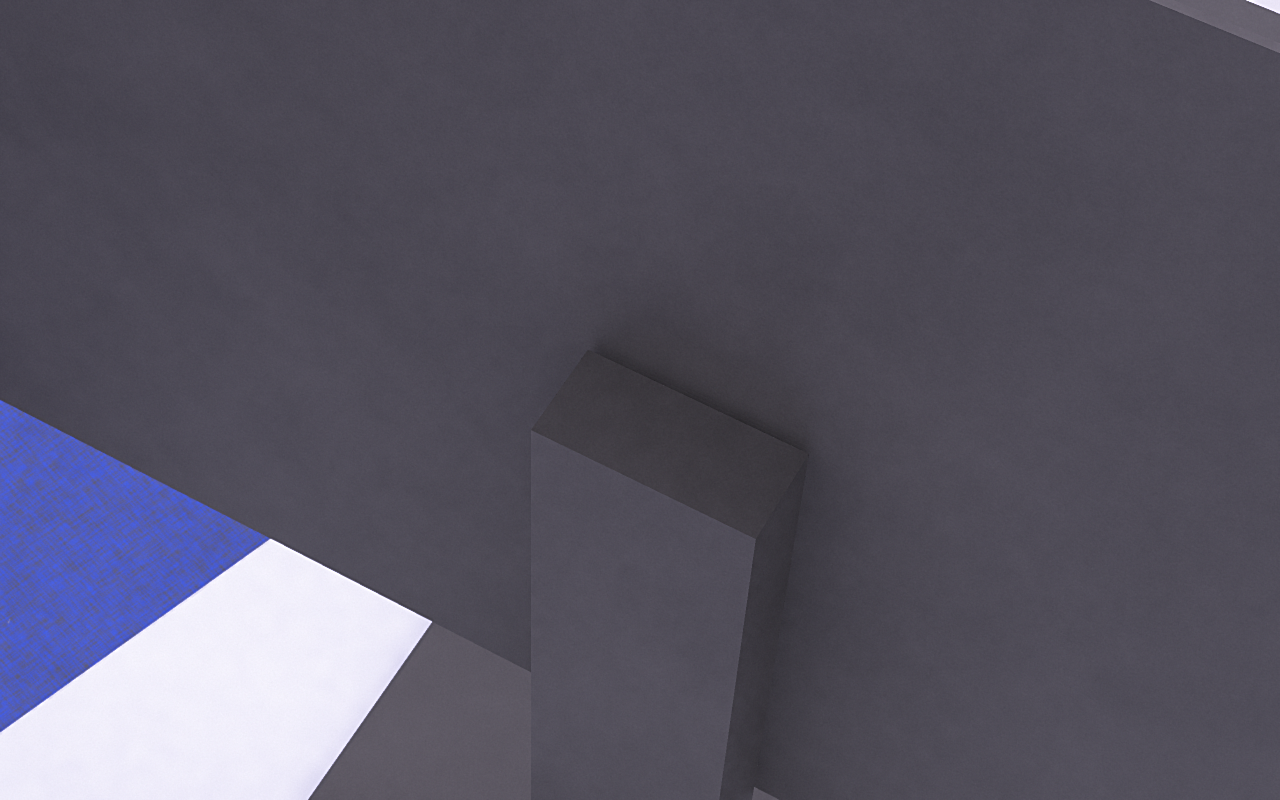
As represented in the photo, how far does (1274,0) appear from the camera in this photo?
3.326ft

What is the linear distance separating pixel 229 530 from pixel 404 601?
3.549ft

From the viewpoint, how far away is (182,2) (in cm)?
53.9

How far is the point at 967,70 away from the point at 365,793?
1.391 feet

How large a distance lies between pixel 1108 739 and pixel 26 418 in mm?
1358

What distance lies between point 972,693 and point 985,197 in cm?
16.9

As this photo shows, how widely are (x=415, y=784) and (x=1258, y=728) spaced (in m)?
0.33

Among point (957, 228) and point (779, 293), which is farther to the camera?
point (779, 293)

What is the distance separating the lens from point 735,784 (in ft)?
2.12

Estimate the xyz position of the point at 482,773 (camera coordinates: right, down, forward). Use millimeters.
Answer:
(-50, 118, 795)

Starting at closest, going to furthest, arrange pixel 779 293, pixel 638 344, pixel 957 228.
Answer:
1. pixel 957 228
2. pixel 779 293
3. pixel 638 344

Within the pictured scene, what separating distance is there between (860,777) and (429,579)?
0.13 m

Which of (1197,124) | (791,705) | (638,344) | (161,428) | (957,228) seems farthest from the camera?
(161,428)

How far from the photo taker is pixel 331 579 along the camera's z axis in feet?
2.77

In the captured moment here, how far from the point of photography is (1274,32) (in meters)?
0.40

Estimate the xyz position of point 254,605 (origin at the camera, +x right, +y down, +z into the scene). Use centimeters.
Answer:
(-12.9, 6.9, 83.8)

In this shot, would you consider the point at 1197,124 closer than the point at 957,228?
Yes

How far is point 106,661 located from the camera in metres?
0.82

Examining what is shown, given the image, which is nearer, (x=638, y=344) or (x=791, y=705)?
(x=638, y=344)

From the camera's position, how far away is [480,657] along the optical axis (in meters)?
0.82

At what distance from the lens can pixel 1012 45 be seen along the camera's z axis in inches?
16.65

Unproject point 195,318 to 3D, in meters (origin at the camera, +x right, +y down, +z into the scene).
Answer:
(-0.114, -0.021, 0.643)

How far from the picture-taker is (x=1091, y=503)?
0.51m
